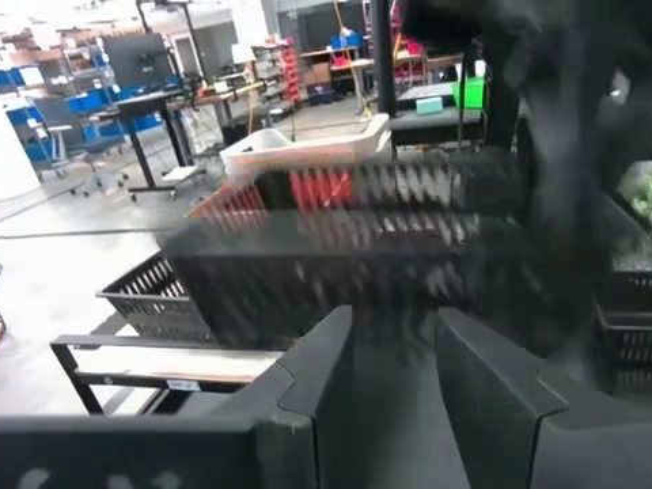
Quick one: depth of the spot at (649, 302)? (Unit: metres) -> 0.490
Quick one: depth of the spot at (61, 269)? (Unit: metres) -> 3.196
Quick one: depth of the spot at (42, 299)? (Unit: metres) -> 2.824
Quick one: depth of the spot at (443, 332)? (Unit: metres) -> 0.094
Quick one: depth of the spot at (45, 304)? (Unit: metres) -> 2.737
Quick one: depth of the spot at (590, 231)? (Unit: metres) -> 0.169
